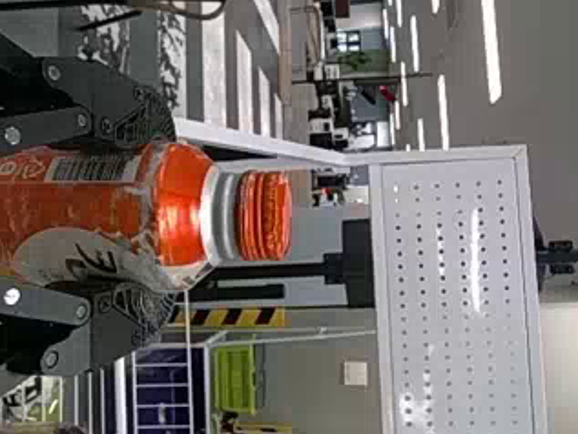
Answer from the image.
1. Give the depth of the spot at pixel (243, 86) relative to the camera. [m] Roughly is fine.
4.5 m.
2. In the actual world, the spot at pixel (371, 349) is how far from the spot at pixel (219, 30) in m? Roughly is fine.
3.2 m.
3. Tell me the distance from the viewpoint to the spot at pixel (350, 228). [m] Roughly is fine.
1.5 m.
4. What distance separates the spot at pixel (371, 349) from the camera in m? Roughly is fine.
2.1 m.
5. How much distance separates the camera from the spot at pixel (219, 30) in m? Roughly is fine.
3.8 m.
